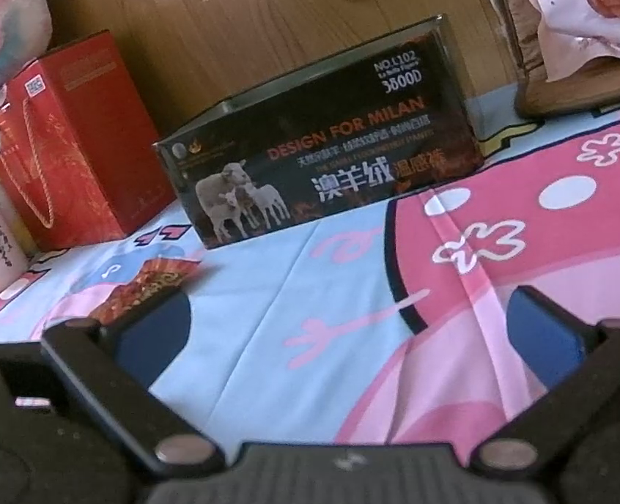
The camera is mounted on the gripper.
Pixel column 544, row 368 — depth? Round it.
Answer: 11 cm.
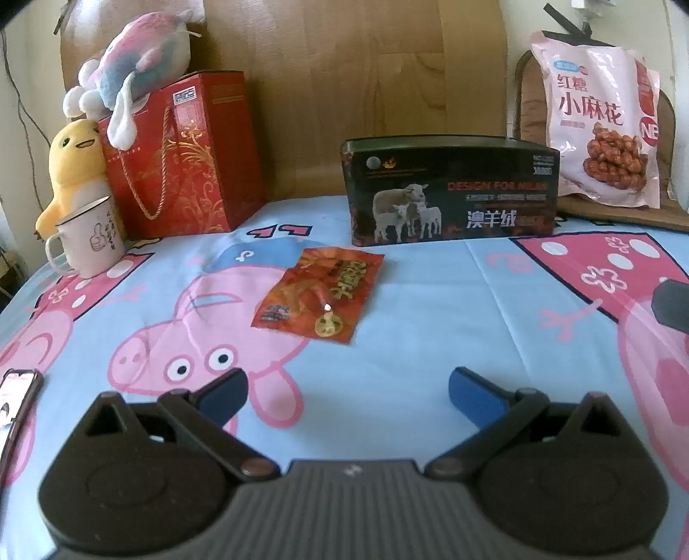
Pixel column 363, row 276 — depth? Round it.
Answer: 22 cm.
